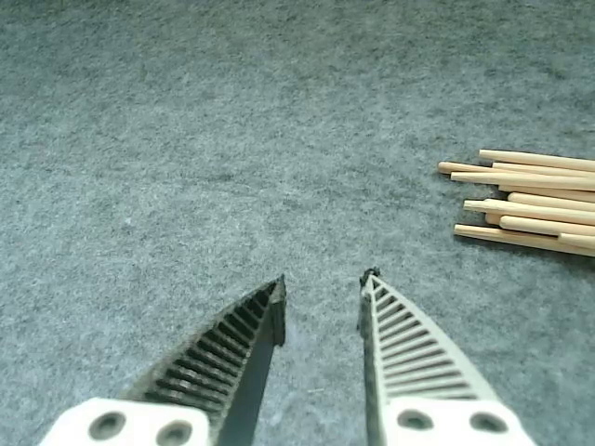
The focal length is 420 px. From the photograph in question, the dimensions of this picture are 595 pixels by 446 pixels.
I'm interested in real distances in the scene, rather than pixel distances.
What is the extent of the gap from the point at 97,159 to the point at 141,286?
98mm

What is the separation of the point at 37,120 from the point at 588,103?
13.04 inches

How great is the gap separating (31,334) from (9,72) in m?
0.227

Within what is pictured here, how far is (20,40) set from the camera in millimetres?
343

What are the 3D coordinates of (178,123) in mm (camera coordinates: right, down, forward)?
(-74, -61, 259)

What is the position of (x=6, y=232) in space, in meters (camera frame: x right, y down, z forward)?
(-0.167, 0.006, 0.240)

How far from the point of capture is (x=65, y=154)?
0.263m

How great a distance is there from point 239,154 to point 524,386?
17.3 centimetres

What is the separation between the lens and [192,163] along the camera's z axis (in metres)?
0.241

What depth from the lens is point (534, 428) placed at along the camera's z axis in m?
0.147

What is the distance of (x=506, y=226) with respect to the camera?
17.8 cm

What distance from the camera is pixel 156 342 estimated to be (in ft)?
0.622

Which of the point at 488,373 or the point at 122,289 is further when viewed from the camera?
the point at 122,289

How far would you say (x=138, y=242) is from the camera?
219mm

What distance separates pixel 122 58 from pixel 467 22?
0.770 ft

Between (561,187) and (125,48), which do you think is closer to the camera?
(561,187)

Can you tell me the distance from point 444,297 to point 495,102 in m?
0.113

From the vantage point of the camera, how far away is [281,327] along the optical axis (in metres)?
0.123

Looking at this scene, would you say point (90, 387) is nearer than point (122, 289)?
Yes

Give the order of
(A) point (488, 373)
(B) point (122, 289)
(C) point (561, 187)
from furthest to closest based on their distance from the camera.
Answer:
1. (B) point (122, 289)
2. (C) point (561, 187)
3. (A) point (488, 373)

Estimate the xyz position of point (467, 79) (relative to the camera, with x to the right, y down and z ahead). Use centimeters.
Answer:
(9.3, -7.9, 23.3)

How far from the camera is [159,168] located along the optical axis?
0.243 meters

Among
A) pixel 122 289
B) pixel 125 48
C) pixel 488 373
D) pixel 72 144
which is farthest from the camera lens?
pixel 125 48
